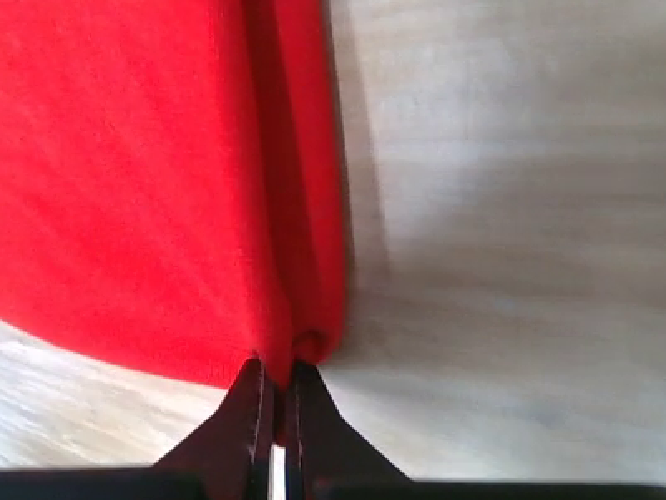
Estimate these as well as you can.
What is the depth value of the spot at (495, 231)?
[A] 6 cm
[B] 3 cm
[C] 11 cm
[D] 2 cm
C
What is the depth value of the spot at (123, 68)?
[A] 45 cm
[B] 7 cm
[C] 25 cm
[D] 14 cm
D
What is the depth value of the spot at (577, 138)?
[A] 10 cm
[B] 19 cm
A
